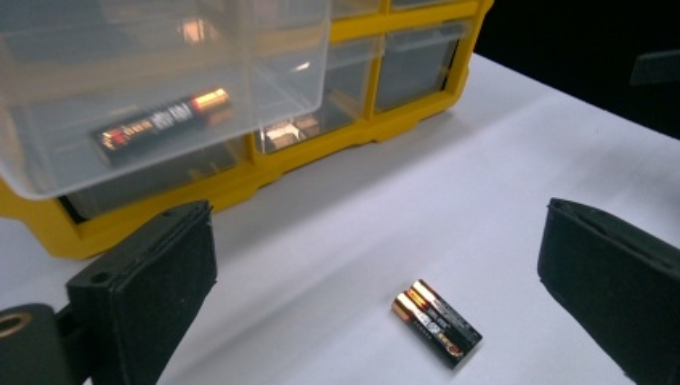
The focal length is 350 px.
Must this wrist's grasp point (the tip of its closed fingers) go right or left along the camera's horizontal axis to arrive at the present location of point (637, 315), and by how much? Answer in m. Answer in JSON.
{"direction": "right", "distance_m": 0.048}

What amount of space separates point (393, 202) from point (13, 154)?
0.777 ft

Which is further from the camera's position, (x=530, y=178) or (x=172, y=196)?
(x=530, y=178)

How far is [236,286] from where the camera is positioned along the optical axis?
223 mm

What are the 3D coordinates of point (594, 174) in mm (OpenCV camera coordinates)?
(253, -19, 345)

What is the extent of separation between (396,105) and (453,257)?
174mm

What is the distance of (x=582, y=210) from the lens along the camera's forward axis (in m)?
0.082

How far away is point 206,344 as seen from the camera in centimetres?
19.5

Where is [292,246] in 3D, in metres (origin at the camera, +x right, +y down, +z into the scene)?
(-0.034, 0.038, 0.249)

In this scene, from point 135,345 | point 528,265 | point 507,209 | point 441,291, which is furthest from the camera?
point 507,209

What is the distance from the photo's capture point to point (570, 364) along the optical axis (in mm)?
205

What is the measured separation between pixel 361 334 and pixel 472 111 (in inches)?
12.27

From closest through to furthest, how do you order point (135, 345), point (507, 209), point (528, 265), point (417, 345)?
point (135, 345) < point (417, 345) < point (528, 265) < point (507, 209)

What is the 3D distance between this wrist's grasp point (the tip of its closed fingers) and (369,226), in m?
0.158

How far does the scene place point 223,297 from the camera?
0.216 metres

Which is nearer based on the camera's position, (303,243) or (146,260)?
(146,260)

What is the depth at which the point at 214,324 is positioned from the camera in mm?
203

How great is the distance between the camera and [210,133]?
0.432 feet

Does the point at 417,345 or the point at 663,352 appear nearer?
the point at 663,352

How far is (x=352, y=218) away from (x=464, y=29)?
21.9 cm

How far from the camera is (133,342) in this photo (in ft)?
0.200

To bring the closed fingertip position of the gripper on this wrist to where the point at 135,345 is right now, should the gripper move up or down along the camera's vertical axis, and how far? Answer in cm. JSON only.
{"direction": "down", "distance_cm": 2.0}

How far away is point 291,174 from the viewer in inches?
11.99

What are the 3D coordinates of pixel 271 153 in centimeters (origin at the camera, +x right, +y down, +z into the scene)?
(-5.6, -3.2, 28.3)

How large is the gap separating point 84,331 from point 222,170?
215 millimetres

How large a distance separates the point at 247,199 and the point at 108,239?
0.318 feet

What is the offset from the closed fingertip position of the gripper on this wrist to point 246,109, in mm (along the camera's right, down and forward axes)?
(-47, -40, 23)
